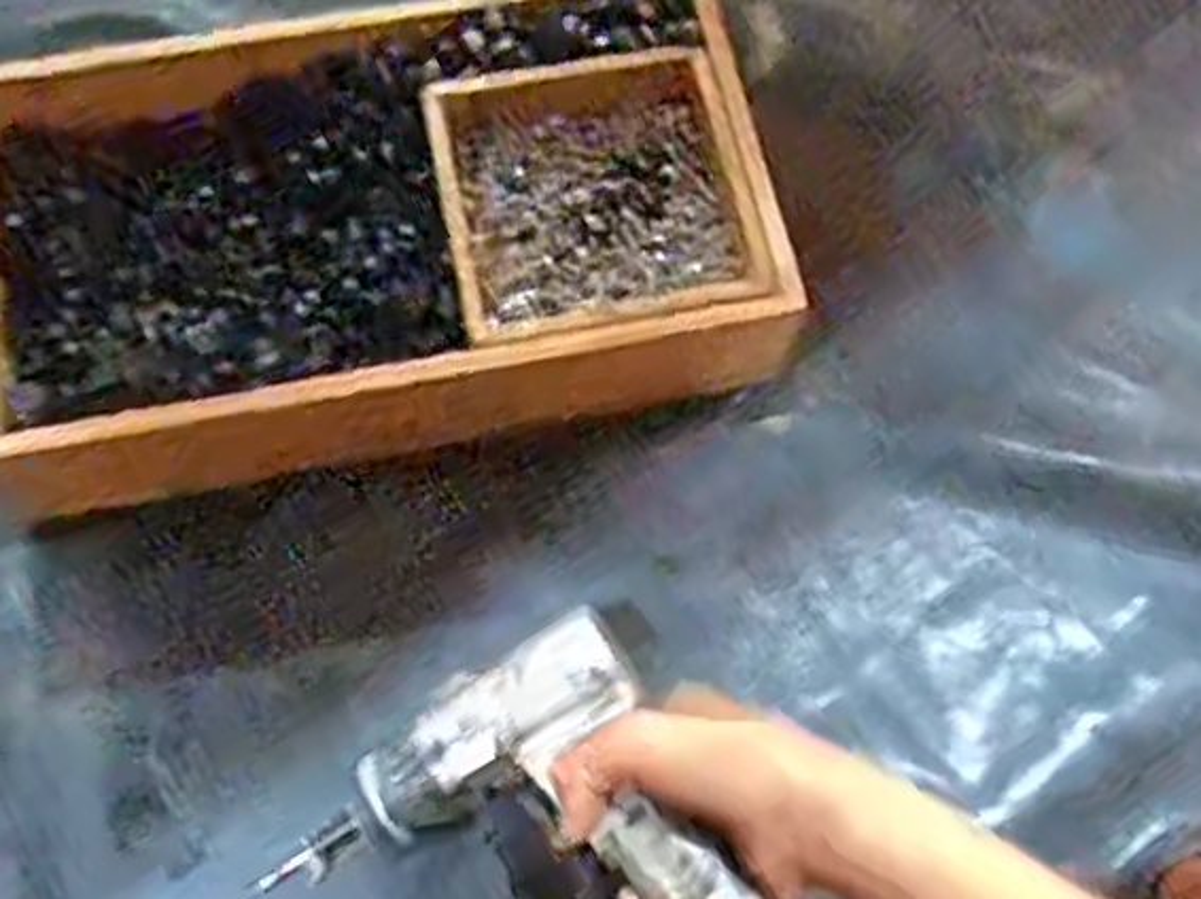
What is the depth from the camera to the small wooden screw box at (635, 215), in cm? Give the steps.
Edge pixels: (443, 217), (742, 164)
True size parallel to the image plane ≈ 14.3 cm
Apparent size = √((742 − 443)² + (217 − 164)²) = 304 px
Focal length ≈ 1260 px
Distance from the camera = focal length × true size ÷ apparent size = 1260 × 14.3 ÷ 304 = 59.3 cm
